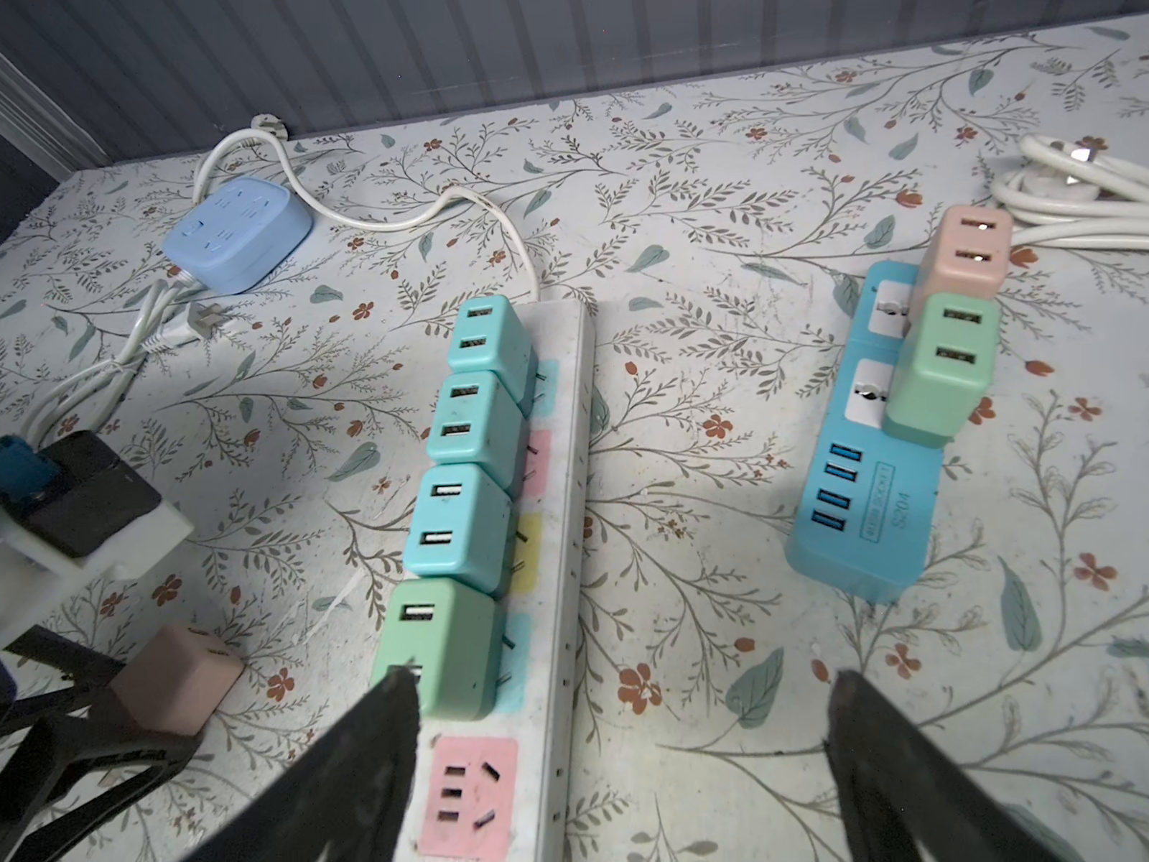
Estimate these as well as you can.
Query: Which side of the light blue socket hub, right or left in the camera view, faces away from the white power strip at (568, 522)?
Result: Left.
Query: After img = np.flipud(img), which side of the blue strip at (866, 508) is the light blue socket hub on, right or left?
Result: Left.
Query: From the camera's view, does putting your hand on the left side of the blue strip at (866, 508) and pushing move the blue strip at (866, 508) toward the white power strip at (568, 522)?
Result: No.
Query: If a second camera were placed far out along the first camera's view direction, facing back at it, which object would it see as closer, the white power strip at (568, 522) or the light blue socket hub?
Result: The light blue socket hub.
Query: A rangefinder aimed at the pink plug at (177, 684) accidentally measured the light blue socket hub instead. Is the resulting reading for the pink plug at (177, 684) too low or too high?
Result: Too high.
